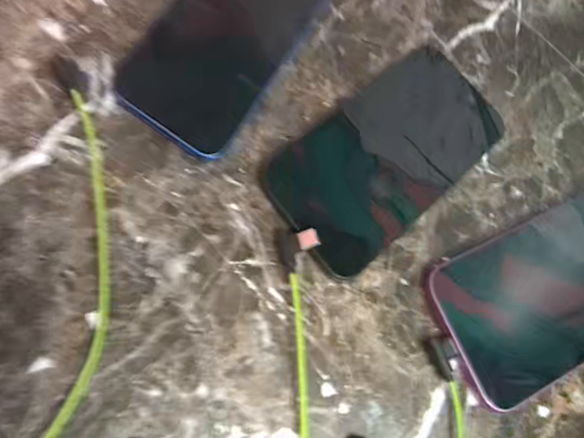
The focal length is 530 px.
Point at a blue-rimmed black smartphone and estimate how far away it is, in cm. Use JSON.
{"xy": [208, 57], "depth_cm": 29.0}
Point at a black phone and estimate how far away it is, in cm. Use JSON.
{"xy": [350, 182], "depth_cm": 27.9}
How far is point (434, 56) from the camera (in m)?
0.33
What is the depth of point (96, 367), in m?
0.23
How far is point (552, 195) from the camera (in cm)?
31.8
